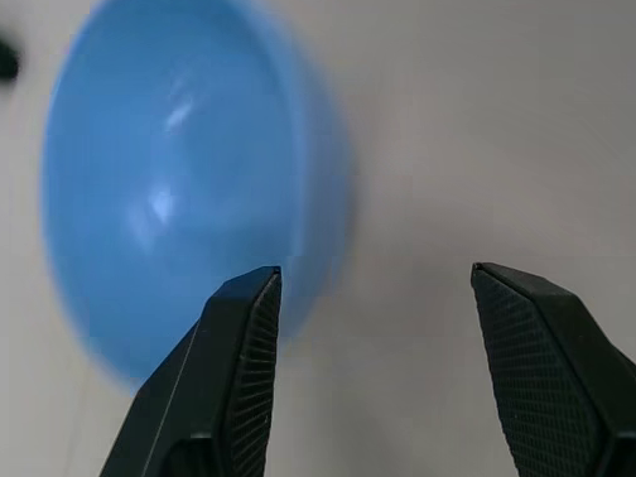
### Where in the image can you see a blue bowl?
(181, 223)

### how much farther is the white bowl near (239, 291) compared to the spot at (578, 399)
No white bowl in view, so I can't say.

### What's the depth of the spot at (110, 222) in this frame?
0.227 m

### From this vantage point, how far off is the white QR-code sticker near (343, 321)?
I'd need a view that shows the white QR-code sticker, and this one doesn't.

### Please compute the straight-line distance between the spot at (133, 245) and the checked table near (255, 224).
I can't see the checked table here.

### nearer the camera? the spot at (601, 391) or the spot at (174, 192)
the spot at (601, 391)

